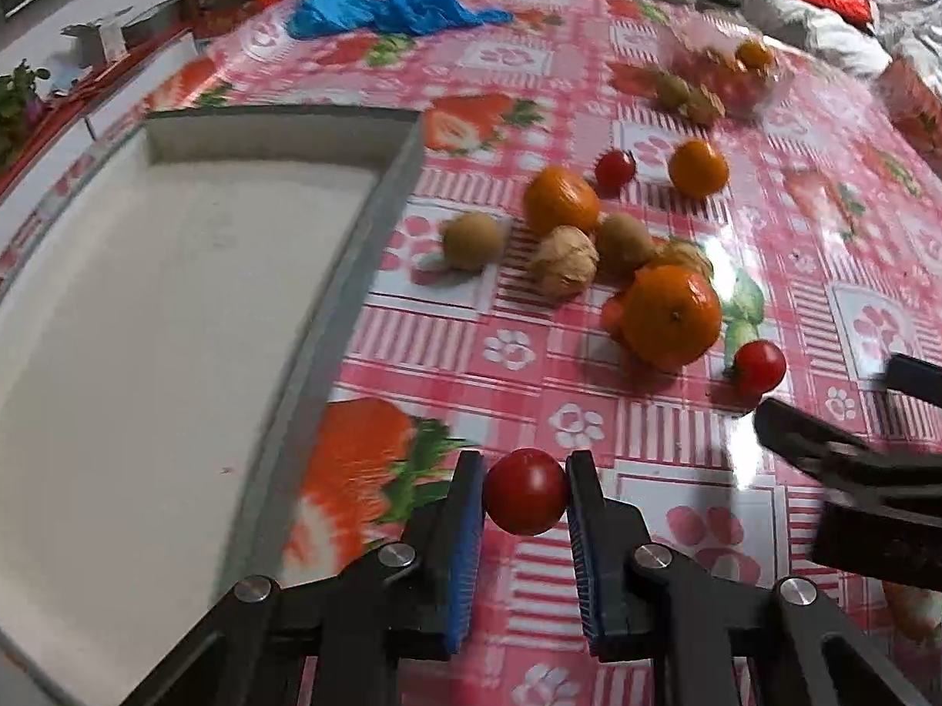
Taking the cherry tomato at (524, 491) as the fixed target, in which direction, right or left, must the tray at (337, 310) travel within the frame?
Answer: right
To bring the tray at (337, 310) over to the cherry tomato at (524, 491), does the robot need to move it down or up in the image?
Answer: down
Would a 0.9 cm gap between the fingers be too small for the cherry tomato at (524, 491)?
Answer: yep
